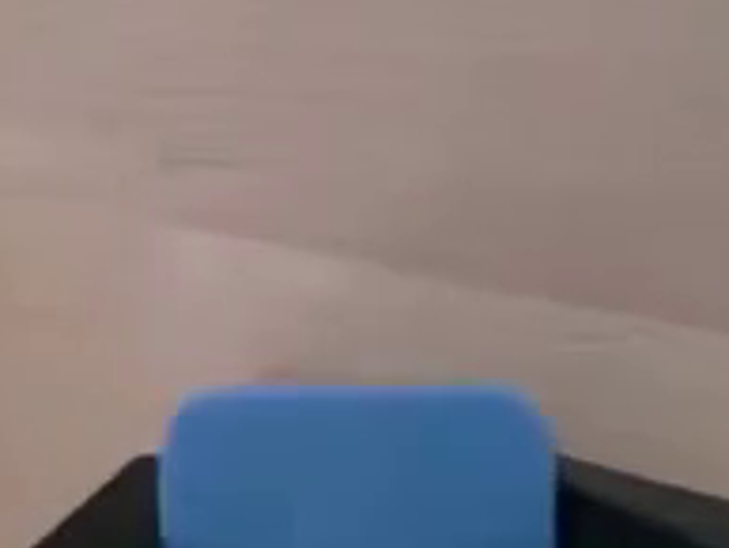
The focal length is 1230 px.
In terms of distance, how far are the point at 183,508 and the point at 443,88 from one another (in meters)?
0.072

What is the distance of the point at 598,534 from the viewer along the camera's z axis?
0.277 ft

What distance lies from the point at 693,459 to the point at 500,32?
5.2 cm

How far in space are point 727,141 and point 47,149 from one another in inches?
3.11

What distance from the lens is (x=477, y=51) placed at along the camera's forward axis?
0.143 metres

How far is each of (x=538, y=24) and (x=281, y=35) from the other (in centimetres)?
3.0

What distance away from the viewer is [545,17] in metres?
0.142

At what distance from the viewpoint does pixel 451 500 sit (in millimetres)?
87

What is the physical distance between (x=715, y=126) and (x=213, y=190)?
57mm

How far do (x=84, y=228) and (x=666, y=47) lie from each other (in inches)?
2.76

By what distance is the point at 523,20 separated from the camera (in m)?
0.142

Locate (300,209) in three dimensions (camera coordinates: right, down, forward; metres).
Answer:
(-0.008, -0.007, 0.144)

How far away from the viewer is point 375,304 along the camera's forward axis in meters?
0.142

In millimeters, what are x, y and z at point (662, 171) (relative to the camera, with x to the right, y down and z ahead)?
(32, -11, 139)

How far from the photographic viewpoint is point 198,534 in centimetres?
8.6

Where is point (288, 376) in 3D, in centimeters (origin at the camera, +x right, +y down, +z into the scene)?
(-0.9, 1.2, 14.3)

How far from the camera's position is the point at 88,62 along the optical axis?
0.149 meters

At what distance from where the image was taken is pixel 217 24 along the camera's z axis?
0.147 m
